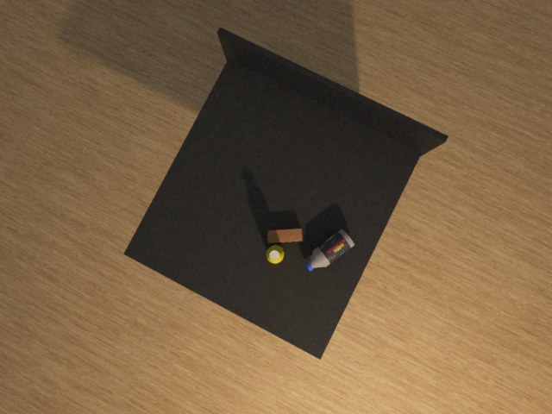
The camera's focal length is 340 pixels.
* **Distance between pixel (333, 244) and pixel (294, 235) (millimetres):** 129
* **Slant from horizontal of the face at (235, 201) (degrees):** 0
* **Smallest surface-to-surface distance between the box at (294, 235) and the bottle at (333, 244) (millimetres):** 48
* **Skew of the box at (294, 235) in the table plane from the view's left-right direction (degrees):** 4
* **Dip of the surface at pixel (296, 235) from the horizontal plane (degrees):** 0
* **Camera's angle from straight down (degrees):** 5
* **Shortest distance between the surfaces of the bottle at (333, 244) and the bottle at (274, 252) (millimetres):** 74
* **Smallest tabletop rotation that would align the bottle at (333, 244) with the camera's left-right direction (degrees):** 37
